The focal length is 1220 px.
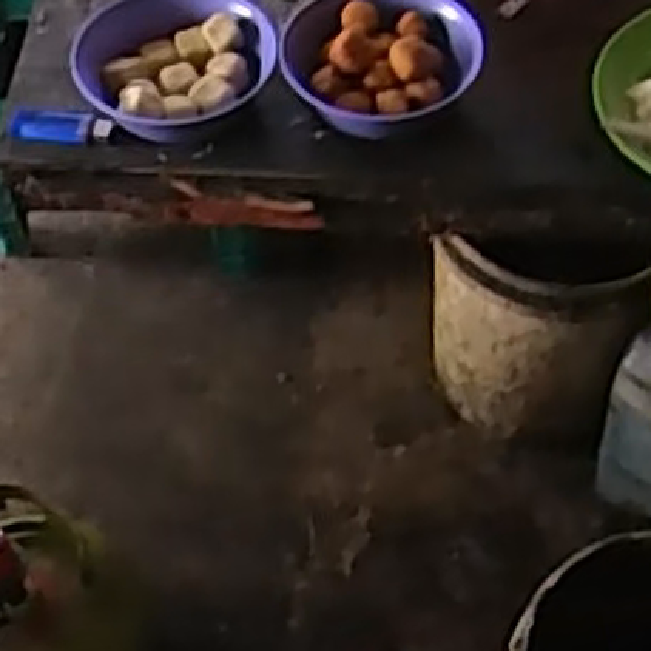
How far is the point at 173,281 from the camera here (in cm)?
182.5

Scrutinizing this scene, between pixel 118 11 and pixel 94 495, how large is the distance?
81.7cm

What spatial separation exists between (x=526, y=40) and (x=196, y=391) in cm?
86.9

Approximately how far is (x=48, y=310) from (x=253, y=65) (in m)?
0.958

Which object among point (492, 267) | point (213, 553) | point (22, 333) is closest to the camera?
point (492, 267)

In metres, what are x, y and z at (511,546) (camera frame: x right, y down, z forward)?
(0.245, 0.292, 1.590)

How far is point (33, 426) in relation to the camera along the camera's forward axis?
171.0cm

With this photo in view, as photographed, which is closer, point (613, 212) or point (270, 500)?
point (613, 212)

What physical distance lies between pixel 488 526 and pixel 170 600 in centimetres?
43.3

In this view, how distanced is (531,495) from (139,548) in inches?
20.60

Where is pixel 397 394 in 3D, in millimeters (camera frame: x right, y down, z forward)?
(99, 95, 1668)

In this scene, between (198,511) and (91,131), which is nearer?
(91,131)

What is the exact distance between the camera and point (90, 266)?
1.859 m

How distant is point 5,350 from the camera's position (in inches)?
69.22

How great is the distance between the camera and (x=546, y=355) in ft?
4.726

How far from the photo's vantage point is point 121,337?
1783mm

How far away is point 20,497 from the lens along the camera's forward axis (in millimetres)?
1319

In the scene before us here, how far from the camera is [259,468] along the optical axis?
1.613 meters

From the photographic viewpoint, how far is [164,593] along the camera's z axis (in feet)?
4.855

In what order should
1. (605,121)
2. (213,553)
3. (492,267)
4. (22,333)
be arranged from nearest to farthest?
(605,121)
(492,267)
(213,553)
(22,333)

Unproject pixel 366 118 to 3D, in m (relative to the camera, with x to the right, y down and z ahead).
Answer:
(0.030, -0.149, 0.891)

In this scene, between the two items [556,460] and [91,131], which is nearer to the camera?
[91,131]

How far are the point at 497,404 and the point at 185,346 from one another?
47.3 centimetres
